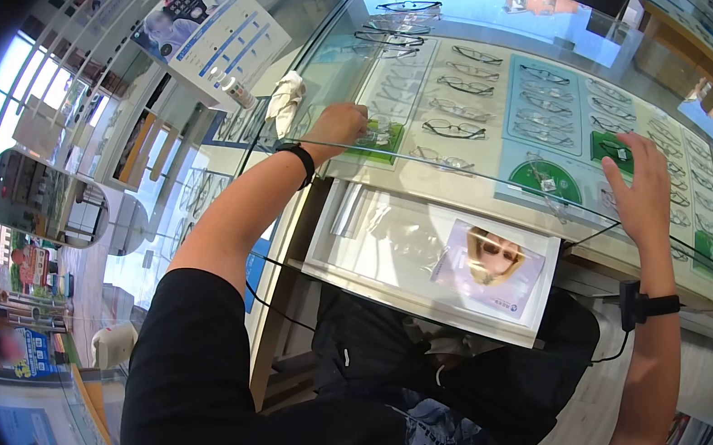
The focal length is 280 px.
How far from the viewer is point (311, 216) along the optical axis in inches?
24.89

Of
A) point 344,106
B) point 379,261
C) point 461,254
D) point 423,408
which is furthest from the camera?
point 379,261

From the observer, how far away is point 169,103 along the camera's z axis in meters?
1.652

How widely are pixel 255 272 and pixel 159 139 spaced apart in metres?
2.390

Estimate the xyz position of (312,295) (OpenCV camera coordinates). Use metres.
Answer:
(-0.129, 0.208, 0.777)

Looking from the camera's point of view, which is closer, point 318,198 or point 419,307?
point 419,307

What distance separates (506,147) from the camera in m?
0.496

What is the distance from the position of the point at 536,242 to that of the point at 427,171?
0.275 meters

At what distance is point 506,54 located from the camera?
0.563 m

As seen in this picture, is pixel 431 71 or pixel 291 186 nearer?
pixel 291 186

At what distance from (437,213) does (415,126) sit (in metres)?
0.203

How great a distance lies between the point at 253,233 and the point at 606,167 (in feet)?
1.475

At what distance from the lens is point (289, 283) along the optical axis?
63.8cm

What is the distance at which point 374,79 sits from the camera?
66.2cm

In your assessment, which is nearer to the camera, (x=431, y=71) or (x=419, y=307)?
(x=419, y=307)

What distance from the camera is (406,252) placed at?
58.6 centimetres

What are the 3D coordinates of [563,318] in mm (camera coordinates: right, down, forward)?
(518, 236, 529)

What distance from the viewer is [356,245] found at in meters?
0.628

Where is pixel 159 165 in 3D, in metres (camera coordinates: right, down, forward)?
(-1.869, -0.578, 2.111)

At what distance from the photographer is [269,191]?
0.344m

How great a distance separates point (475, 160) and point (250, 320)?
2.034 feet

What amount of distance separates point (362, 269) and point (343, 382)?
248mm

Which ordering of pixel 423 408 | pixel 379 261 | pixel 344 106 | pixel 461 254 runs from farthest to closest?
pixel 379 261 > pixel 461 254 > pixel 344 106 > pixel 423 408
